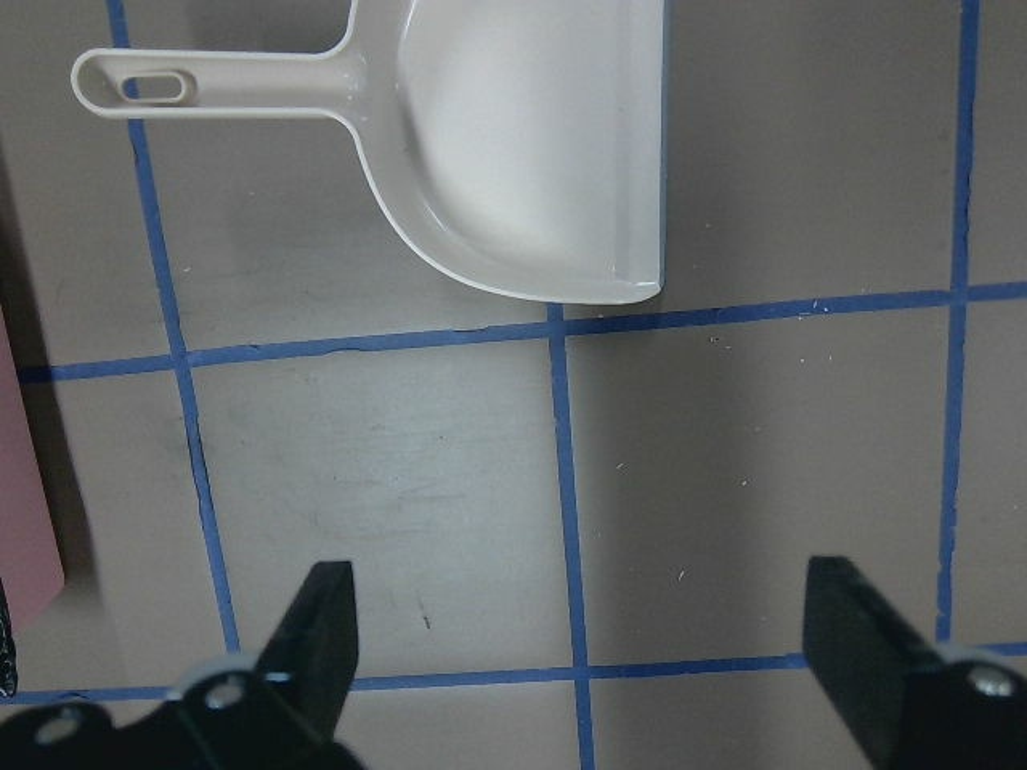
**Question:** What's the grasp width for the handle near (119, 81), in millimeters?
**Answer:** 29 millimeters

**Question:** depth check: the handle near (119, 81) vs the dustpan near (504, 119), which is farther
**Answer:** The dustpan

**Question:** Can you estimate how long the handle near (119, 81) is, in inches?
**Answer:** 5.2 inches

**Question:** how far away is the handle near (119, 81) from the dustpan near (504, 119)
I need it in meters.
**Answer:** 0.195 meters

